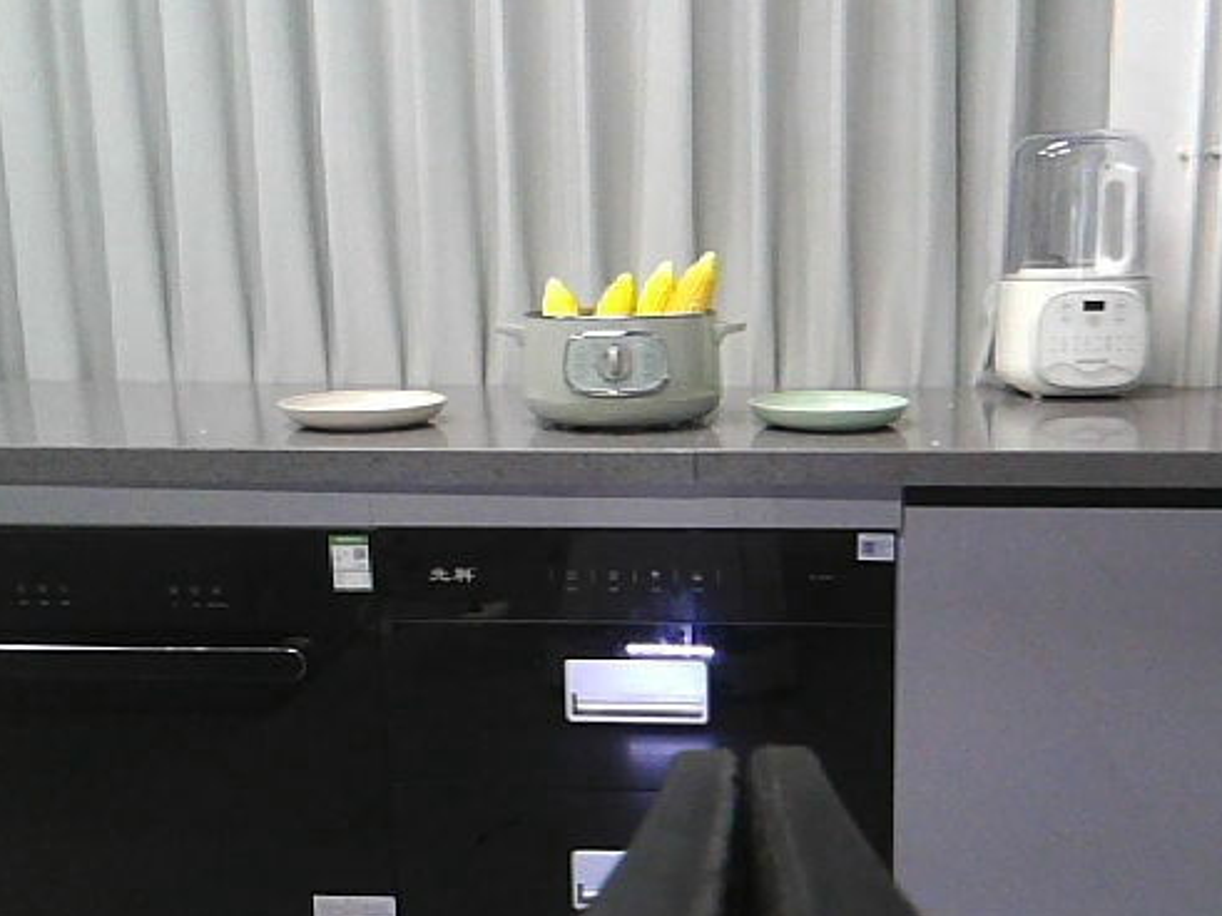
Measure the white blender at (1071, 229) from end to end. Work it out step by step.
Real span ≈ 36.8 cm
Edge pixels: (1071, 133), (1071, 394)
Span in the image = 394 − 133 = 261 px
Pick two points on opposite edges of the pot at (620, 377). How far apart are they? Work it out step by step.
Real span ≈ 12.7 cm
Edge pixels: (620, 317), (620, 426)
Span in the image = 426 − 317 = 109 px
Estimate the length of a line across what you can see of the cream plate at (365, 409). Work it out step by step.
Real span ≈ 17.9 cm
Edge pixels: (287, 413), (441, 407)
Span in the image = √((441 − 287)² + (413 − 407)²) = 154 px
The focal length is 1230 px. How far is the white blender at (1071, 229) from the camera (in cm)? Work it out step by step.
Depth = focal length × real span ÷ span in the image = 1230 × 36.8 ÷ 261 = 173.4 cm
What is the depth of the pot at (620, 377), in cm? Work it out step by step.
Depth = focal length × real span ÷ span in the image = 1230 × 12.7 ÷ 109 = 143.3 cm
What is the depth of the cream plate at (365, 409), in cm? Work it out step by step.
Depth = focal length × real span ÷ span in the image = 1230 × 17.9 ÷ 154 = 143.0 cm
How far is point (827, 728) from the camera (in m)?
1.433
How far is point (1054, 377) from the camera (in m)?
1.741
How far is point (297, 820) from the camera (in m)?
1.482
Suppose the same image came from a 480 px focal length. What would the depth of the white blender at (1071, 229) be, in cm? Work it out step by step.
Depth = focal length × real span ÷ span in the image = 480 × 36.8 ÷ 261 = 67.7 cm
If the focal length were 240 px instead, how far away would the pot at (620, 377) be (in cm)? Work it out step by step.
Depth = focal length × real span ÷ span in the image = 240 × 12.7 ÷ 109 = 28.0 cm
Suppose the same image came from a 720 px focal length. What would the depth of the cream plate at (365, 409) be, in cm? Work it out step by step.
Depth = focal length × real span ÷ span in the image = 720 × 17.9 ÷ 154 = 83.7 cm
